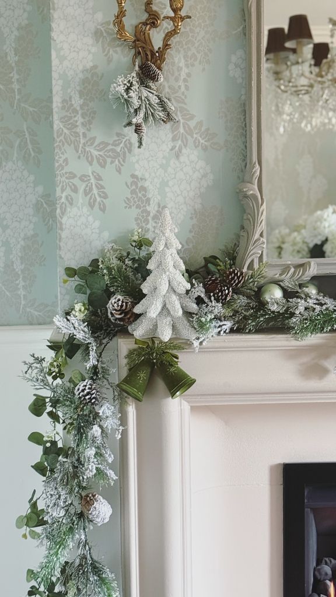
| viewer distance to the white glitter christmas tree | 191 centimetres. |
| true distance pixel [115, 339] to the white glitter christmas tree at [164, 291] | 22 centimetres. |
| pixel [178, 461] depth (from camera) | 203 centimetres. |
